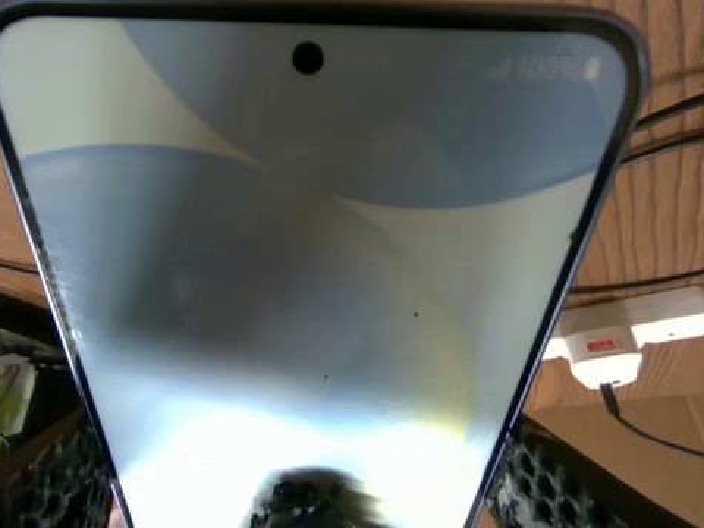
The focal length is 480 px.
Seen from the camera, the spot at pixel 13,324 lies at a depth of 34.6 centimeters.
Seen from the camera, the spot at pixel 449,191 lies at a depth of 6.4 centimeters.
Seen from the camera, the spot at pixel 253,273 lies at a depth of 7.0 centimeters.
Seen from the camera, the spot at pixel 678,156 lies at a depth of 25.1 centimeters.
Seen from the camera, the spot at pixel 113,421 lies at a depth of 8.3 centimeters.
